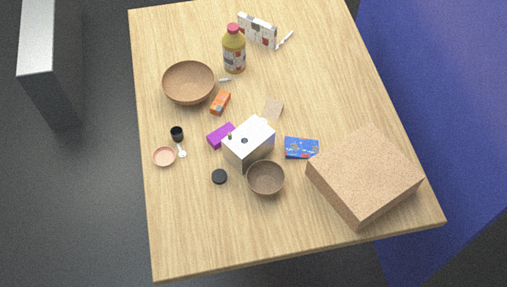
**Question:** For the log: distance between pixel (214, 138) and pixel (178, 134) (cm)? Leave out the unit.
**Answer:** 10

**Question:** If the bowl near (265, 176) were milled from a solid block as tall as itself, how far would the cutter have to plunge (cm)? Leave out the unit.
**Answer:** 3

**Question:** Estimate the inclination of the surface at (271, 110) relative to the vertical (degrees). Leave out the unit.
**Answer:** 58

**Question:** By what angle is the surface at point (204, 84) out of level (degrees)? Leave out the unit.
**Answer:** 29

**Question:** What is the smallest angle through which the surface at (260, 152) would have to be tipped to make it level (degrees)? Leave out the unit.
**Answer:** 90

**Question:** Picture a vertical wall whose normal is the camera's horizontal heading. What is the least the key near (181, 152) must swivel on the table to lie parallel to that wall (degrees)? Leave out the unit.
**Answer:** 73

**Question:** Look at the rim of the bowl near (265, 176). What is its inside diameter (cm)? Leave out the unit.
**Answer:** 9

